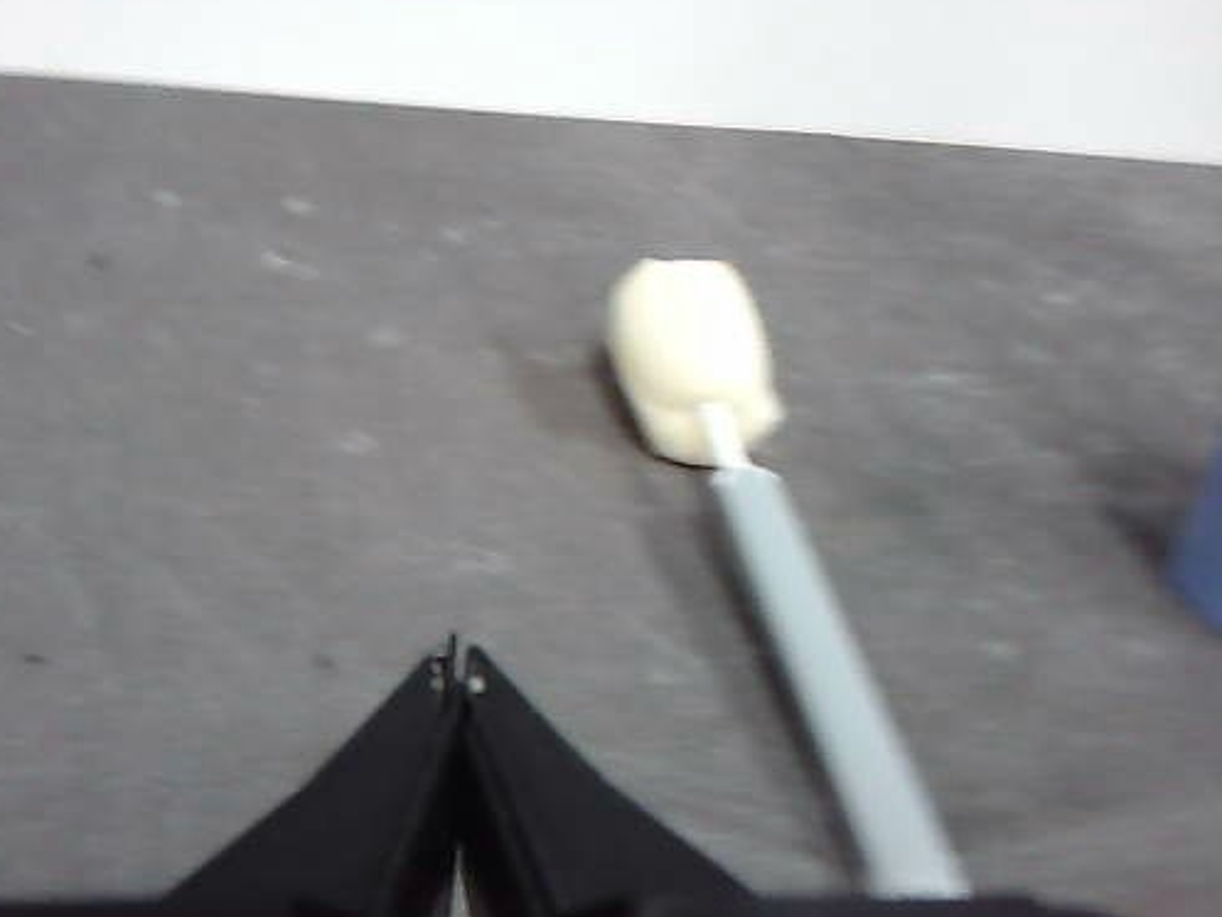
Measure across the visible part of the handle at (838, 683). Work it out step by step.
True size ≈ 2.2 cm
Endpoints: (796, 703), (868, 670)
Size in pixels = √((868 - 796)² + (703 - 670)²) = 79 px
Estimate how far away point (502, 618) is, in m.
0.320
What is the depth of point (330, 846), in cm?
8.6
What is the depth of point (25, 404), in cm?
37.8
